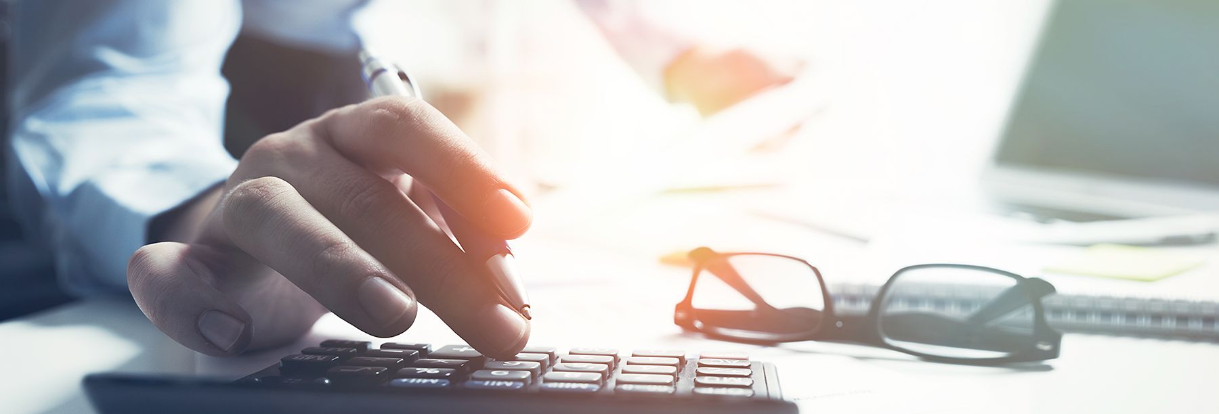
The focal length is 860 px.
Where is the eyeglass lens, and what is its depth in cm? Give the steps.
Location: (956, 313)
Edge pixels: (880, 308), (1033, 318)
Span in the image = √((1033 − 880)² + (318 − 308)²) = 153 px
Physical span ≈ 5.6 cm
Distance = focal length × physical span ÷ span in the image = 860 × 5.6 ÷ 153 = 31.5 cm
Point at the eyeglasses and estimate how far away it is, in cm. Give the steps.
Location: (889, 320)
Edge pixels: (688, 295), (1060, 335)
Span in the image = √((1060 − 688)² + (335 − 295)²) = 374 px
Physical span ≈ 13.9 cm
Distance = focal length × physical span ÷ span in the image = 860 × 13.9 ÷ 374 = 32.0 cm
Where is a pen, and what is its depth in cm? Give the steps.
Location: (460, 228)
Edge pixels: (367, 50), (528, 318)
Span in the image = √((528 − 367)² + (318 − 50)²) = 313 px
Physical span ≈ 9.5 cm
Distance = focal length × physical span ÷ span in the image = 860 × 9.5 ÷ 313 = 26.1 cm
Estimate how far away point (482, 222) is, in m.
0.257
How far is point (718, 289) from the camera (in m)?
0.344
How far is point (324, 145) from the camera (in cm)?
29.1
